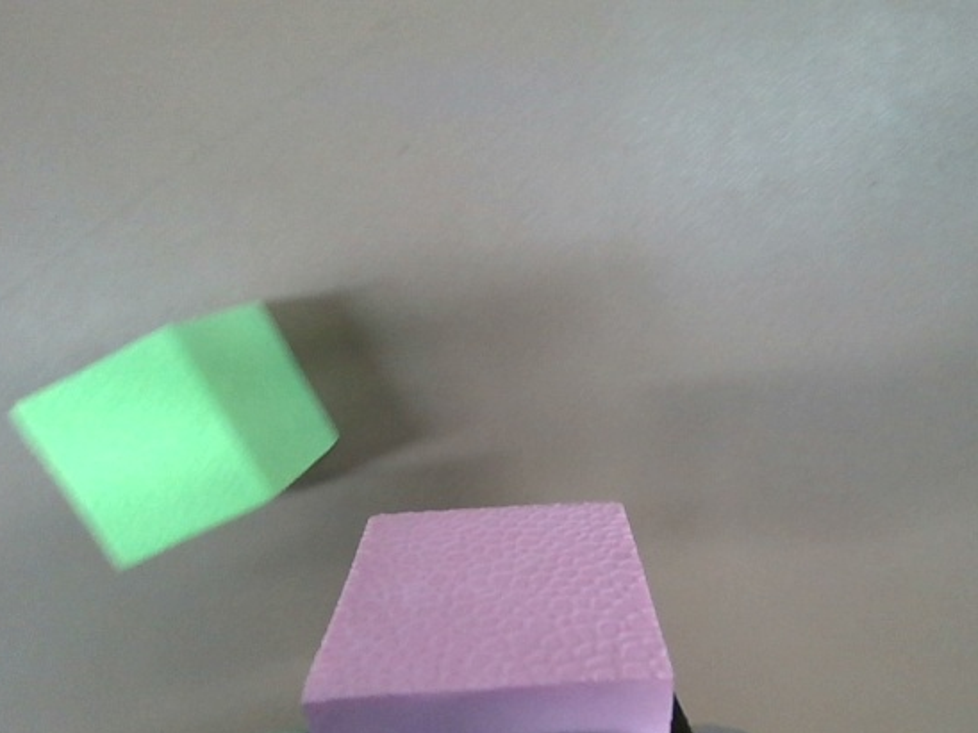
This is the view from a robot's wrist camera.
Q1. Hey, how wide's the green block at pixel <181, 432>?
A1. Just about 60 mm.

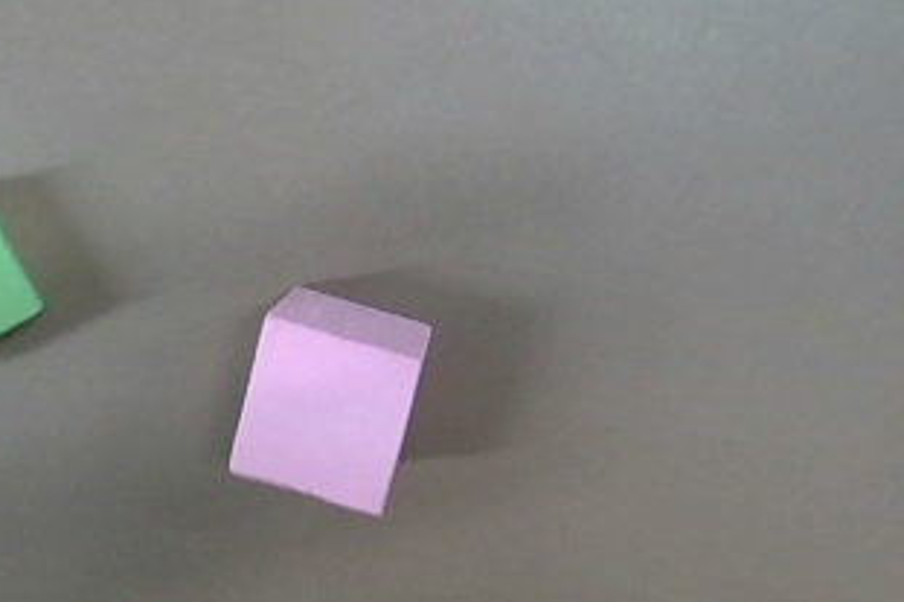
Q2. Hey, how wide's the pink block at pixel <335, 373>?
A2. Just about 59 mm.

